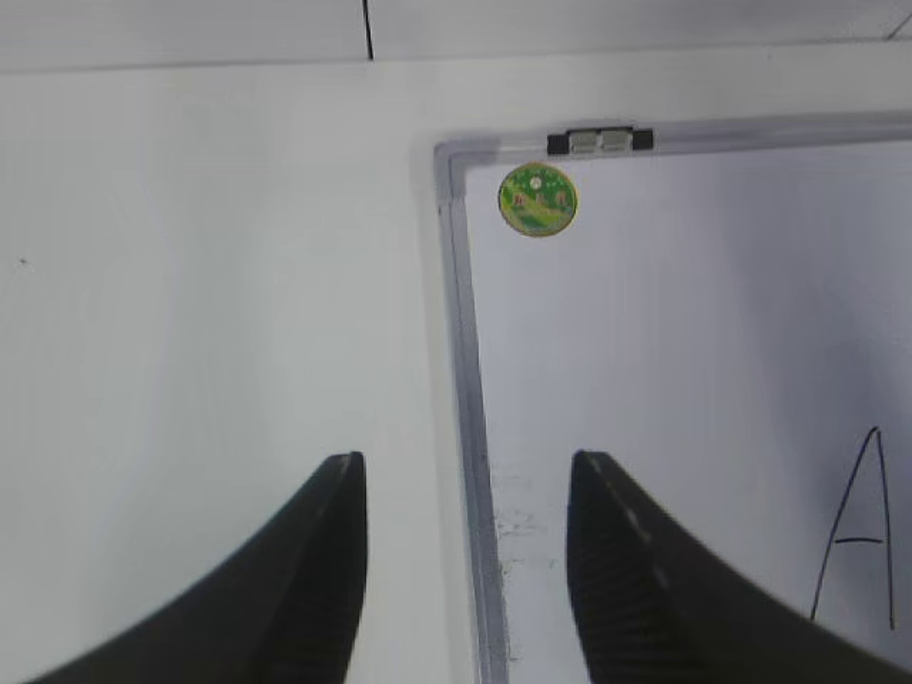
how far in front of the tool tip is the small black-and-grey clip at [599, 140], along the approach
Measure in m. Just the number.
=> 0.400
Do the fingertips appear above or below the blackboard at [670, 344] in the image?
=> Below.
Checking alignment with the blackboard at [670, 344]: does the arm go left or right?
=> right
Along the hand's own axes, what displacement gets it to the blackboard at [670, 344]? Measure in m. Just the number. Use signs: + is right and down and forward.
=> [0.134, 0.103, 0.321]
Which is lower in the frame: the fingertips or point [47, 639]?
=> Point [47, 639].
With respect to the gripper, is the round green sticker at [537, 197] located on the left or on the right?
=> right
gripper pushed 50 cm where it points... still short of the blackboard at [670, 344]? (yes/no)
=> No.
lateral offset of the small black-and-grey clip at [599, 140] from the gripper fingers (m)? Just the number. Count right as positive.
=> 0.094
